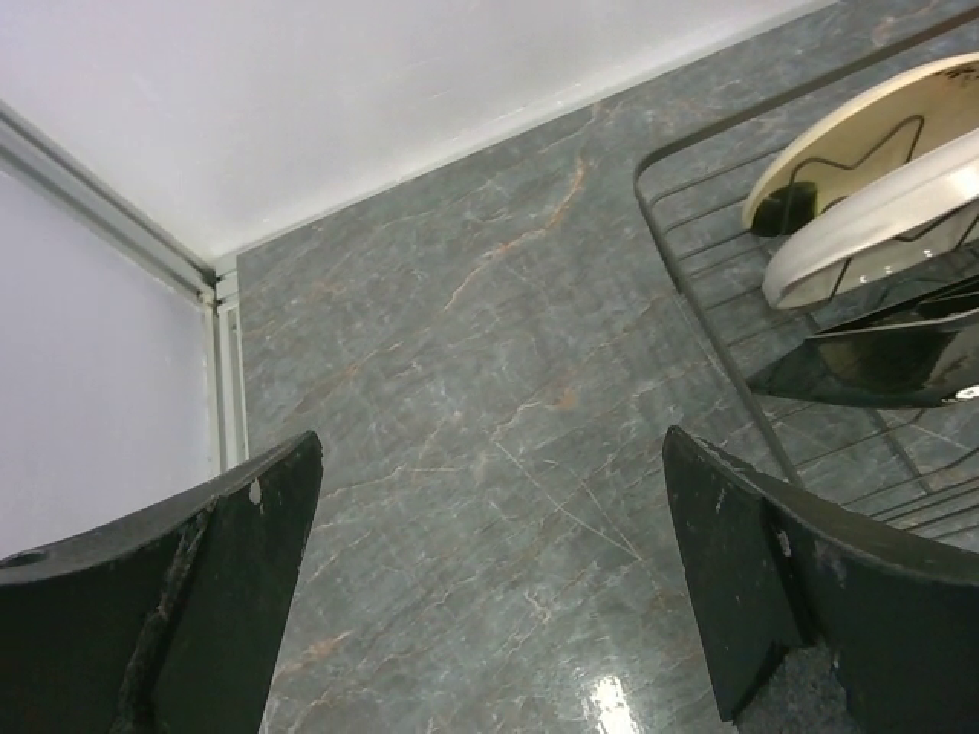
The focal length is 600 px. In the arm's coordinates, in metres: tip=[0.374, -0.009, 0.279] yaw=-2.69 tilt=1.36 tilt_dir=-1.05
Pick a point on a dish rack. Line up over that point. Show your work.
Dish rack: pixel (903, 467)
Spot straight below the gripper: (623, 582)
Gap right in the image ≈ 0.172 m
Gap up in the image ≈ 0.058 m
Image right, in the arm's axes = (cos(yaw), sin(yaw)) = (cos(-2.69), sin(-2.69)) = (-0.900, -0.436)
Image up, in the arm's axes = (-sin(yaw), cos(yaw)) = (0.436, -0.900)
Move = gap right × image right + gap up × image up = 0.172 × (-0.900, -0.436) + 0.058 × (0.436, -0.900) = (-0.130, -0.127) m
Goal = tip + move = (0.374, -0.009) + (-0.130, -0.127) = (0.244, -0.136) m
Length of the move = √((-0.130)² + (-0.127)²) = 0.182 m
Already lined up (within 0.02 m)? 0.182 ≥ 0.02, so no
